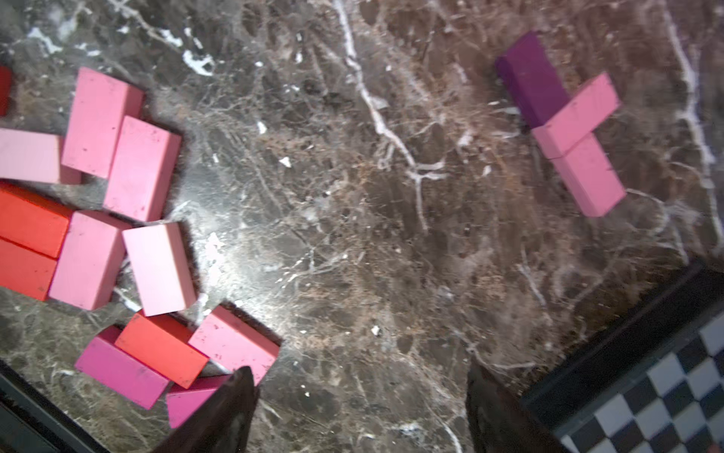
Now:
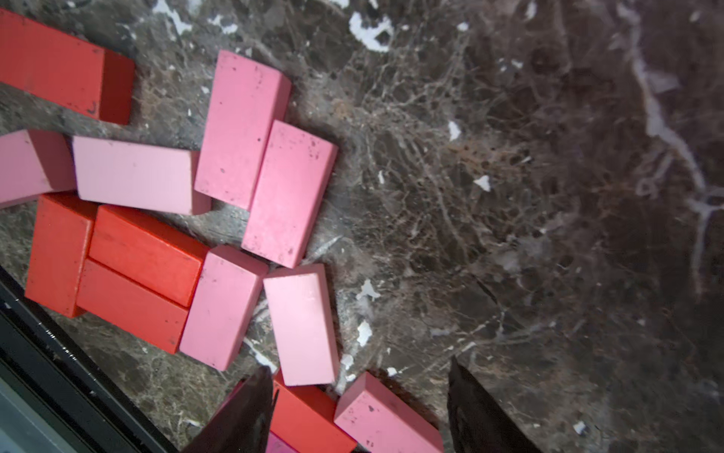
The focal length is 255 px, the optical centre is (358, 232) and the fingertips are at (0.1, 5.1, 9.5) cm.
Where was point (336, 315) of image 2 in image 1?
[191, 262]
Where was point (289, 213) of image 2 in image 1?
[140, 180]
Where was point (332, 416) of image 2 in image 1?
[188, 339]
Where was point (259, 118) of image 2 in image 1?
[113, 113]
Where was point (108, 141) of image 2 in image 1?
out of view
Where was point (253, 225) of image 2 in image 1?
[112, 190]
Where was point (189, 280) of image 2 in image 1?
[58, 235]
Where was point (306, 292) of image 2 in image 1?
[158, 238]
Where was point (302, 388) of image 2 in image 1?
[160, 317]
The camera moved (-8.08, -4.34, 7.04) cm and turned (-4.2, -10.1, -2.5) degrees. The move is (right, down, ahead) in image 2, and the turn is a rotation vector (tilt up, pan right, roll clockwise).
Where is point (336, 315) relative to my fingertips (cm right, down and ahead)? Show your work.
In image 1: (191, 262)
Lens distortion: small
With the camera's turn undone = (191, 262) rotated by (4.2, 10.1, 2.5) degrees = (249, 236)
Parallax in x = 249 - 336 = -87 px
Pixels from centre = 249 - 358 = -109 px
Depth = (focal length · move right - pixels from centre · move ahead) / parallax = (255 · (-8.08) - (-109) · 7.04) / (-87) = (-2060.4 - (-767.36)) / (-87) = -1293.04 / (-87) = 14.9 cm
Right of the camera ≈ -1.3 cm
Down from the camera ≈ 4.5 cm
Offset = (right, down, depth) - fingertips = (-1.3, 4.5, 14.9) - (0.1, 5.1, 9.5) = (-1.4, -0.6, 5.4) cm
Between the fingers? no
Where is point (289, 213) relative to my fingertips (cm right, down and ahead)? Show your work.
In image 1: (140, 180)
Lens distortion: small
With the camera's turn undone = (140, 180) rotated by (4.2, 10.1, 2.5) degrees = (208, 160)
Parallax in x = 208 - 289 = -81 px
Pixels from centre = 208 - 358 = -150 px
Depth = (focal length · move right - pixels from centre · move ahead) / parallax = (255 · (-8.08) - (-150) · 7.04) / (-81) = (-2060.4 - (-1056)) / (-81) = -1004.4 / (-81) = 12.4 cm
Right of the camera = (x - centre x) · depth / focal length = (289 - 358) · 12.4 / 255 = -3.4 cm
Down from the camera = (y - centre y) · depth / focal length = (213 - 232) · 12.4 / 255 = -0.9 cm
Offset = (right, down, depth) - fingertips = (-3.4, -0.9, 12.4) - (0.1, 5.1, 9.5) = (-3.5, -6.0, 2.9) cm
Between the fingers? no
